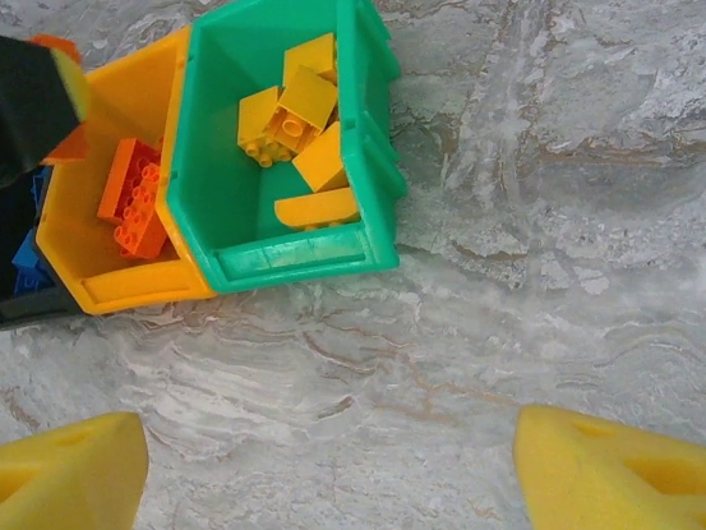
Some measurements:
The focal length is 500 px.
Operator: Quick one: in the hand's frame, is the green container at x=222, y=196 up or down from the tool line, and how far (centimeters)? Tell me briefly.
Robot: It's 3.5 cm down.
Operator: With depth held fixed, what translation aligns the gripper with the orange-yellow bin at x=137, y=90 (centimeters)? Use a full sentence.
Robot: In the plane normal to the approach direction, the tool must move to align with the orange-yellow bin by 14.5 cm left and 1.6 cm up.
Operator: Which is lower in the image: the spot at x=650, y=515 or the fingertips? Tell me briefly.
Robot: In the image, the spot at x=650, y=515 appears lower than the fingertips.
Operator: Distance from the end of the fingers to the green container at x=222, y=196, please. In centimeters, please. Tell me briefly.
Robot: The green container sits 24.2 cm from the gripper's fingertips.
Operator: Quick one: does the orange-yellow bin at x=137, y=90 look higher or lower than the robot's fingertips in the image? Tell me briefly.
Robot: In the image, the orange-yellow bin at x=137, y=90 appears higher than the robot's fingertips.
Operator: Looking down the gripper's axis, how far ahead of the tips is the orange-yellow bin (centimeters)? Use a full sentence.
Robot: The axial distance from the jaws to the orange-yellow bin is 33.0 cm.
